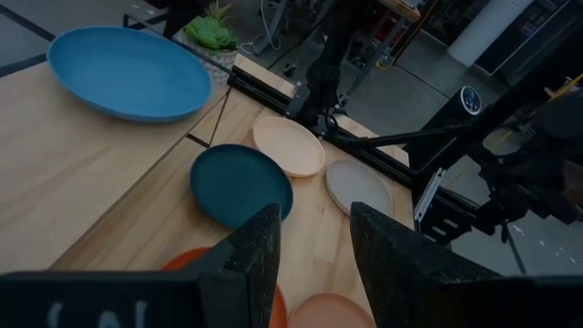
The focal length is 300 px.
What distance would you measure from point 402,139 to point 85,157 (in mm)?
690

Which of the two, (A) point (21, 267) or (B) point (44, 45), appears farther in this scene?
(B) point (44, 45)

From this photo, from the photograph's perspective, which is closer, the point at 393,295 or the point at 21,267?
the point at 393,295

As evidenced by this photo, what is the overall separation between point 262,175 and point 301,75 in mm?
2312

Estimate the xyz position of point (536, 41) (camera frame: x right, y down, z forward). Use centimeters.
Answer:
(358.2, -185.4, 431.4)

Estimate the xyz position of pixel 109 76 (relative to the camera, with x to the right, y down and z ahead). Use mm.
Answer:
(-243, -119, 386)

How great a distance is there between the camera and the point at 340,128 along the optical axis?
841 mm

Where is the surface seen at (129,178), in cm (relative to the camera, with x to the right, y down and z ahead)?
(-18.0, 1.2, 32.1)

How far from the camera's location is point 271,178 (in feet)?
1.977

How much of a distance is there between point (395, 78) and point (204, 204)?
12.264 feet

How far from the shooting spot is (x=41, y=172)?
0.282 metres

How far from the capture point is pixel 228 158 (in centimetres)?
58.5

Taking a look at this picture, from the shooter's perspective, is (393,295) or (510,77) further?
(510,77)

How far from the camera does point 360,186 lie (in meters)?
0.745

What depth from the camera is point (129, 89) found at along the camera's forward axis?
390mm

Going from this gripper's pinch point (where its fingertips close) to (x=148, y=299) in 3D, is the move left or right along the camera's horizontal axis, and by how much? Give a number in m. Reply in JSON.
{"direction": "left", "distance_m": 0.027}

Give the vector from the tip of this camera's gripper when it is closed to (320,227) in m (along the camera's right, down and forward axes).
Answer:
(0.043, 0.103, 0.489)

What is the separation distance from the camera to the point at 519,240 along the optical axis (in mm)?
2487

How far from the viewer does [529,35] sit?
14.190 ft

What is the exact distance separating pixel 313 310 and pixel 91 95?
1.438 ft

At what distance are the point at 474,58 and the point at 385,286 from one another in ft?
18.236

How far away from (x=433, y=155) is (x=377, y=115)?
2111mm

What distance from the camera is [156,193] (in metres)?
0.484

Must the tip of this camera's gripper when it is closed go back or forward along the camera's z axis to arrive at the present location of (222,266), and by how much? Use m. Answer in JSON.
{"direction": "back", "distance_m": 0.048}

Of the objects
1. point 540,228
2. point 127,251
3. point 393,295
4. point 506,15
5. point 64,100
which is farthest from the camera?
point 506,15

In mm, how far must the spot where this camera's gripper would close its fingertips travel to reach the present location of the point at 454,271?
55

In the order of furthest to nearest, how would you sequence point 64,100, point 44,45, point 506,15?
point 506,15
point 44,45
point 64,100
